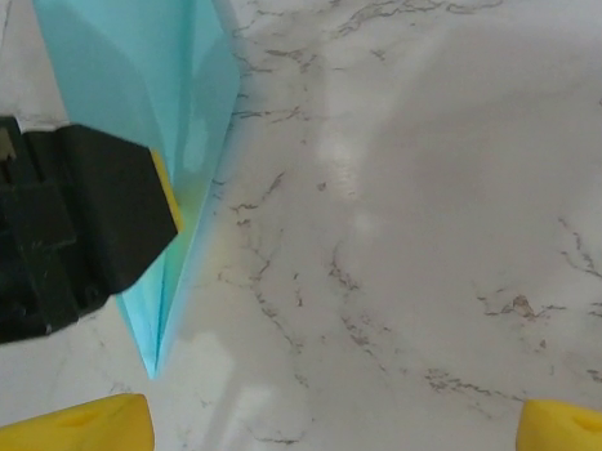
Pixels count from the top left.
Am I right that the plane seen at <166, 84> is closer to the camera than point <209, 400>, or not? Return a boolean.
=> False
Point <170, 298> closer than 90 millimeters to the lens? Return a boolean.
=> False
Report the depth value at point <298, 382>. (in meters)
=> 0.183
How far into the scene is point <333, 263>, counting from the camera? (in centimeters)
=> 18.5
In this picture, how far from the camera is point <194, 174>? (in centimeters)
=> 23.8
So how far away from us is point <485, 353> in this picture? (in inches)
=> 5.8
